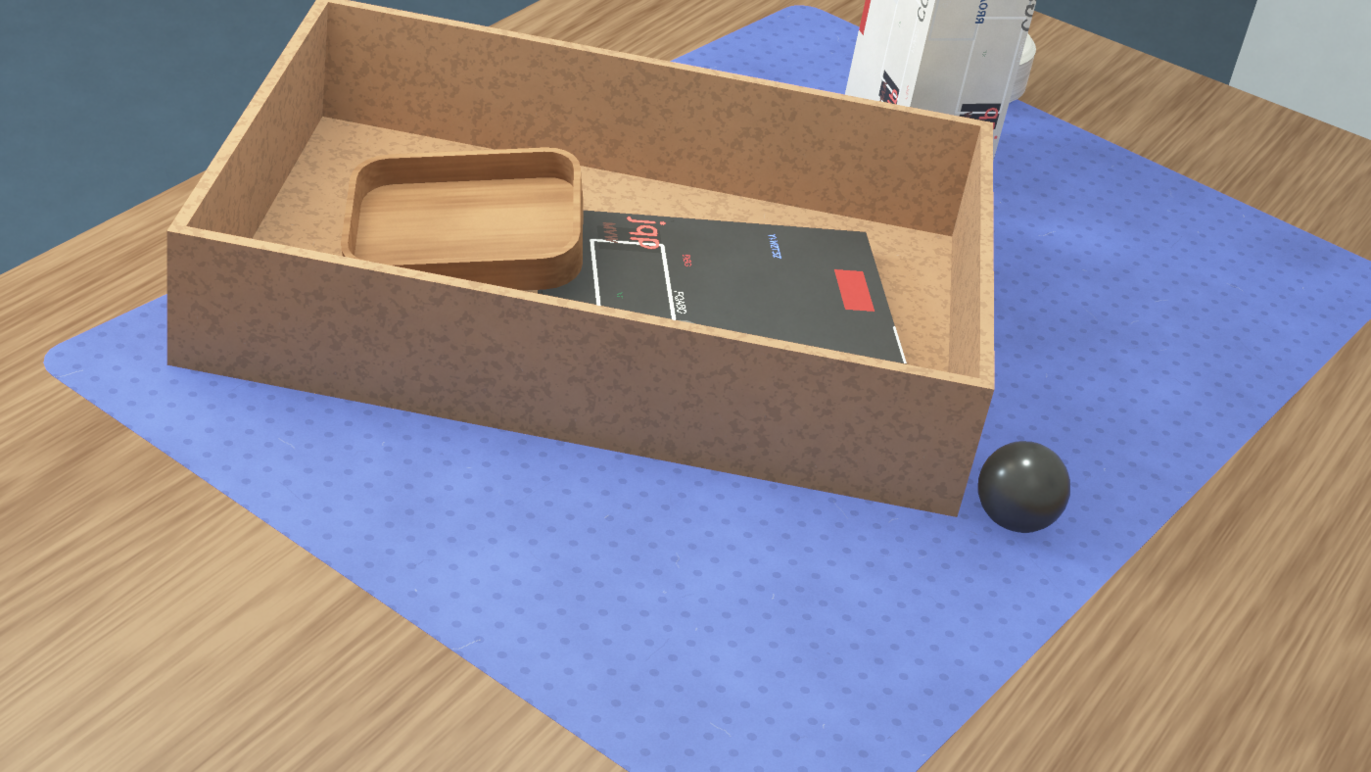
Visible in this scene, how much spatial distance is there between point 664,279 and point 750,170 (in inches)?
5.05

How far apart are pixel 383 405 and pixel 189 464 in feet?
0.324

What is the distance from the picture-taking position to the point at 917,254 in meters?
1.147

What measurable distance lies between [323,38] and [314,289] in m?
0.255

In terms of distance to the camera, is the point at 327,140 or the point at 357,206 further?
the point at 327,140

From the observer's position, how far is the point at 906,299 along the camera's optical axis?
3.632 ft

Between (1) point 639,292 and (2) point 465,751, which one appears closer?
(2) point 465,751

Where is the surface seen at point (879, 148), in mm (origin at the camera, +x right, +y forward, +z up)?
(108, 1142, 132)

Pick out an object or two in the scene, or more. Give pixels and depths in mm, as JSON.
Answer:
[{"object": "tray", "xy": [470, 215], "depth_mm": 1072}]

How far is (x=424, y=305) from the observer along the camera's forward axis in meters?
0.931

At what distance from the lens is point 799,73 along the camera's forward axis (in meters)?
1.313

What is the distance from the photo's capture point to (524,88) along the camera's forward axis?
1148mm

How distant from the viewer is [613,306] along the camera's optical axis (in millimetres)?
1034

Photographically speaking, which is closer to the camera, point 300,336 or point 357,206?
point 300,336

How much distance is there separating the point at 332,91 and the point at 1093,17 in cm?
215.9

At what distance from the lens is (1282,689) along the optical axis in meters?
0.899

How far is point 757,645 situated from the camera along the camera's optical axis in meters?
0.872

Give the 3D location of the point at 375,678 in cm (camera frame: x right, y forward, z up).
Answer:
(-12.5, 82.3, -11.7)
